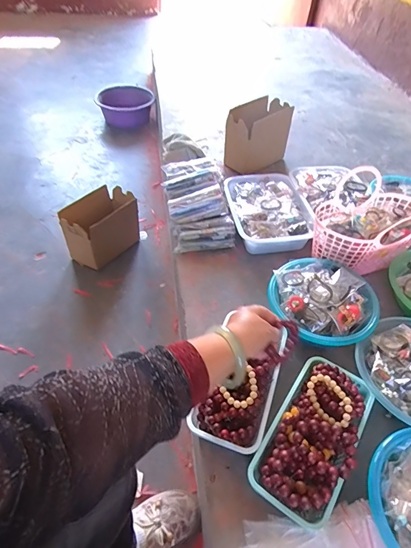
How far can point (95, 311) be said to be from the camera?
1034 millimetres

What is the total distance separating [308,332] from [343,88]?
4.800 ft

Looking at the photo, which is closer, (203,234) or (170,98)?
(203,234)

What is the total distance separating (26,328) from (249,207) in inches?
27.43

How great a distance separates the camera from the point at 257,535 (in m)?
0.53

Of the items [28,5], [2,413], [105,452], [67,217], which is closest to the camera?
[2,413]

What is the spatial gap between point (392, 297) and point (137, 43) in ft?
6.98

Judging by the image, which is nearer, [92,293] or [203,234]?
[203,234]

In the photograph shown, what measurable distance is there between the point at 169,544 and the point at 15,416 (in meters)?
0.55

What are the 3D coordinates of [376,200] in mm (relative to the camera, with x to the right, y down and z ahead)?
(411, -176, 856)

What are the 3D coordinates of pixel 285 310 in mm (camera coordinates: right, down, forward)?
(165, 76, 737)

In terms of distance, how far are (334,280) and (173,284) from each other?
19.87 inches

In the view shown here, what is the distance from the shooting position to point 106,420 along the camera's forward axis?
292mm

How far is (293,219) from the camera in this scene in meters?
0.93

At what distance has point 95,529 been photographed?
345mm

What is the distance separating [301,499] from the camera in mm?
512

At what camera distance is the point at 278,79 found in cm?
173.8

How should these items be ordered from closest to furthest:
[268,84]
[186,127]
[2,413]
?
[2,413]
[186,127]
[268,84]

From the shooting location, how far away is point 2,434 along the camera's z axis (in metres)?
0.23

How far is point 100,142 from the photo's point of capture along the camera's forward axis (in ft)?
4.96

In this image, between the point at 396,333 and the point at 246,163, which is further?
the point at 246,163

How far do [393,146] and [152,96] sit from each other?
105.8 centimetres

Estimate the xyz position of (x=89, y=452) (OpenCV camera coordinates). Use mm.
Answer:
(-91, 140, 279)
